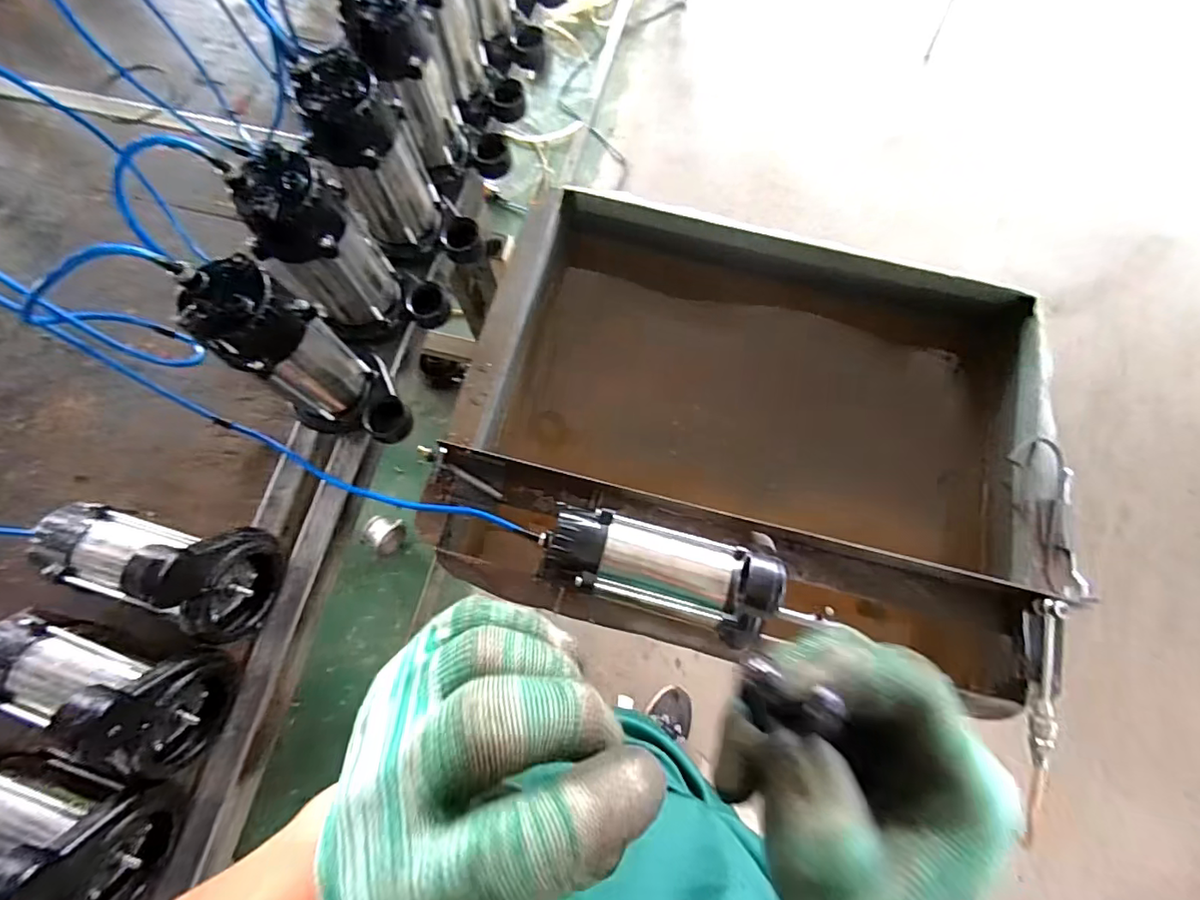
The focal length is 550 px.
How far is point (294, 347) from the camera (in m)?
0.54
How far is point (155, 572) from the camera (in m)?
0.51
